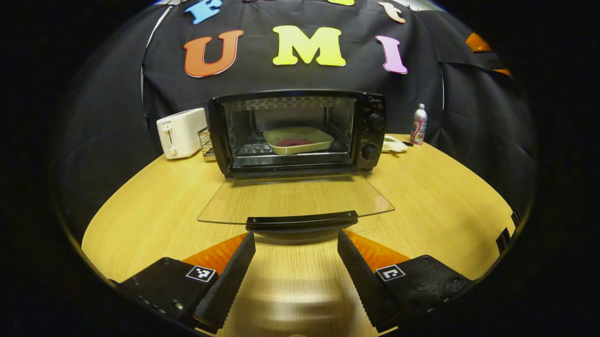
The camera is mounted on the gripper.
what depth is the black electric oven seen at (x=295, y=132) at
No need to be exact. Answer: About 41 centimetres
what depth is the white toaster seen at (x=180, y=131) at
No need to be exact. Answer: About 39 centimetres
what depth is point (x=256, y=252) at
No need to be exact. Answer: About 19 centimetres
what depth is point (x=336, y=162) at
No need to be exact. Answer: About 33 centimetres
